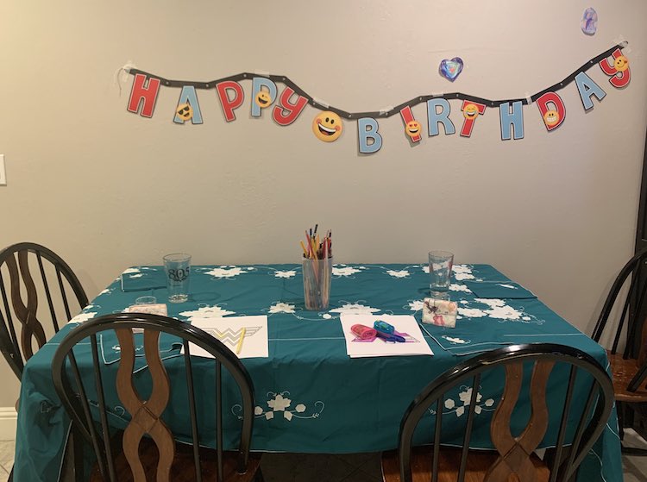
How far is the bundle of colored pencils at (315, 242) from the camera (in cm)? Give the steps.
Endpoints: (316, 224), (316, 260)
Real size ≈ 11.4 cm
Apparent size = 260 - 224 = 36 px
Focal length ≈ 470 px
Depth = focal length × real size / apparent size = 470 × 11.4 / 36 = 148.8 cm
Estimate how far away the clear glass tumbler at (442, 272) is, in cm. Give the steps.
Endpoints: (440, 251), (440, 299)
Real size ≈ 17.3 cm
Apparent size = 299 - 251 = 48 px
Depth = focal length × real size / apparent size = 470 × 17.3 / 48 = 169.4 cm
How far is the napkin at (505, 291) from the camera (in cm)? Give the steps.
Endpoints: (468, 289), (529, 290)
Real size ≈ 22.6 cm
Apparent size = √((529 - 468)² + (290 - 289)²) = 61 px
Depth = focal length × real size / apparent size = 470 × 22.6 / 61 = 174.1 cm
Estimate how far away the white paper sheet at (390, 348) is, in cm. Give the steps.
Endpoints: (340, 316), (433, 355)
Real size ≈ 27.4 cm
Apparent size = √((433 - 340)² + (355 - 316)²) = 101 px
Depth = focal length × real size / apparent size = 470 × 27.4 / 101 = 127.5 cm
